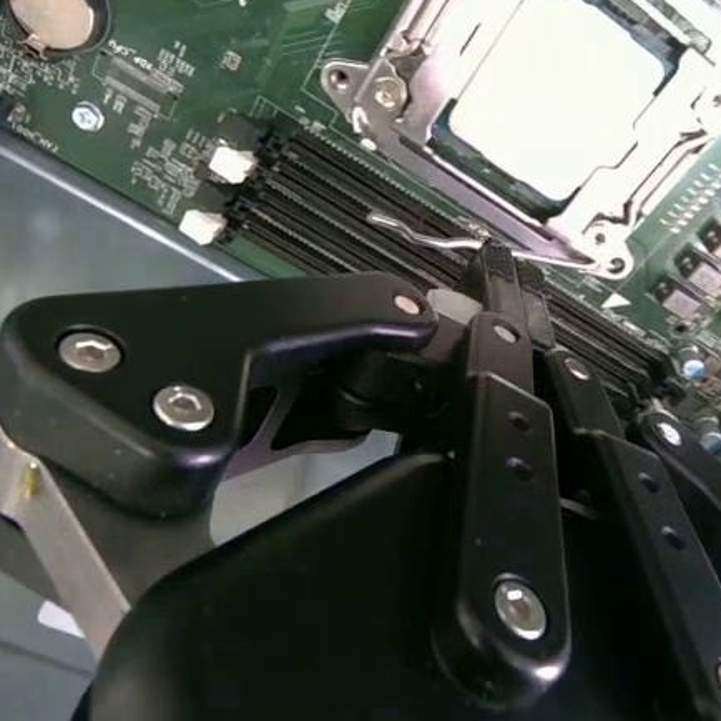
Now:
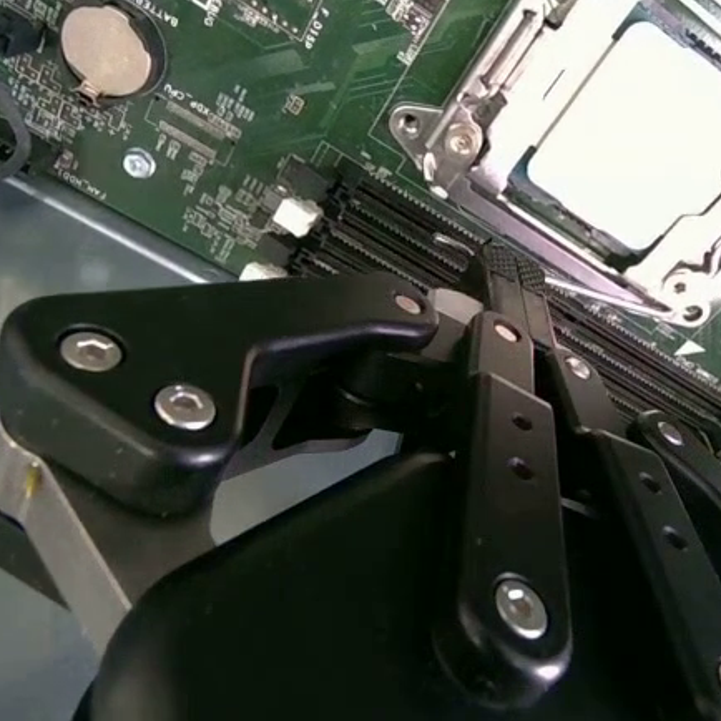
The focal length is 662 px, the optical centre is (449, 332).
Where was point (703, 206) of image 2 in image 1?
[617, 159]
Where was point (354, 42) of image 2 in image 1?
[285, 0]
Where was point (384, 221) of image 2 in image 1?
[319, 174]
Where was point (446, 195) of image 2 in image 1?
[375, 147]
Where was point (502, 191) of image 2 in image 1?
[427, 143]
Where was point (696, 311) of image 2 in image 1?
[620, 264]
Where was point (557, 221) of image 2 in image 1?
[482, 174]
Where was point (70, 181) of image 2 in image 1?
[23, 134]
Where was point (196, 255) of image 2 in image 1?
[145, 207]
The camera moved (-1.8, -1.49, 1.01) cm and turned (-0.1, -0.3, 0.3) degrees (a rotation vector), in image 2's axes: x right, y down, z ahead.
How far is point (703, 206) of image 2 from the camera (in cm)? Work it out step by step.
Match in image 1: (617, 159)
Lens distortion: small
Without the rotation = (617, 159) rotated by (0.1, 0.3, -0.3) degrees = (620, 157)
Parallax in x = 620 − 703 = -83 px
Pixels from centre = 620 − 449 = 171 px
Depth = (focal length × move right − pixels from centre × move ahead) / parallax = (662 × (-1.8) − 171 × 1.01) / (-83) = (-1191.6 − 172.71) / (-83) = -1364.31 / (-83) = 16.4 cm
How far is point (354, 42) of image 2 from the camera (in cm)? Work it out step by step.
Match in image 1: (285, 0)
Lens distortion: small
Without the rotation = (285, 0) rotated by (0.1, 0.3, -0.3) degrees = (287, 0)
Parallax in x = 287 − 354 = -67 px
Pixels from centre = 287 − 449 = -162 px
Depth = (focal length × move right − pixels from centre × move ahead) / parallax = (662 × (-1.8) − (-162) × 1.01) / (-67) = (-1191.6 − (-163.62)) / (-67) = -1027.98 / (-67) = 15.3 cm
